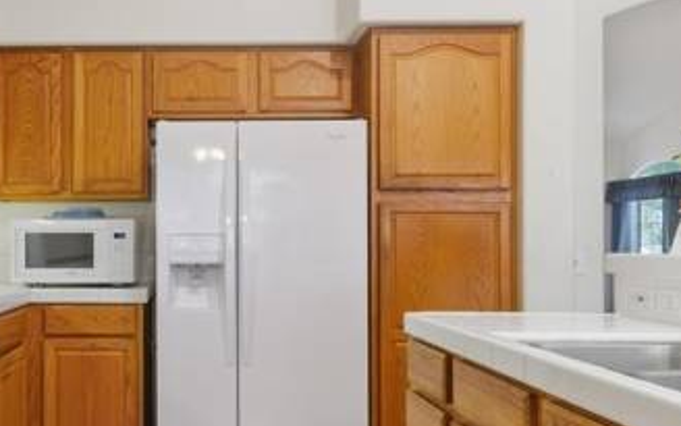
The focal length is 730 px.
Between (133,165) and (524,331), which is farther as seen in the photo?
(133,165)

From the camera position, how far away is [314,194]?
311 cm

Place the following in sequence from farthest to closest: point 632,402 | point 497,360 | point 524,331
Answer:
point 524,331, point 497,360, point 632,402

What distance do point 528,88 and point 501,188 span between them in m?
0.43

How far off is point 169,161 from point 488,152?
1.35m

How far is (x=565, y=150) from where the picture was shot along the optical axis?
3.30 metres

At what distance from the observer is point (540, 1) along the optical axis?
10.8 feet

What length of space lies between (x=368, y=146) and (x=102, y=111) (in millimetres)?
1258

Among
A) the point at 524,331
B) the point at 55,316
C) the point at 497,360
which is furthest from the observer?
the point at 55,316

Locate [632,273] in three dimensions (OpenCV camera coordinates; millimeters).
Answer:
(817, 176, 2366)

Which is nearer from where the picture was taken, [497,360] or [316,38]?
[497,360]

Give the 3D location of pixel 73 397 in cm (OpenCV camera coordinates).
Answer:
(-117, 82, 302)

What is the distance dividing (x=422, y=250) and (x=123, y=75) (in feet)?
5.21

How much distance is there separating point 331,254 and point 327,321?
279 millimetres

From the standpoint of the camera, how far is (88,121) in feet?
10.9

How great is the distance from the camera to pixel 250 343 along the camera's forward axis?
3041 mm

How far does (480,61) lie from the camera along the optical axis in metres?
3.28

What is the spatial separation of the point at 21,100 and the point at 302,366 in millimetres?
1806

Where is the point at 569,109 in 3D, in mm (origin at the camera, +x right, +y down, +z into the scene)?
(910, -434, 3313)

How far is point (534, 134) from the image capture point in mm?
3289

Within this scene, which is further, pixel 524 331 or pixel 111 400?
pixel 111 400

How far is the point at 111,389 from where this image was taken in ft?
10.0

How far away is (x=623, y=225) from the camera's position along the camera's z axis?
9155 mm
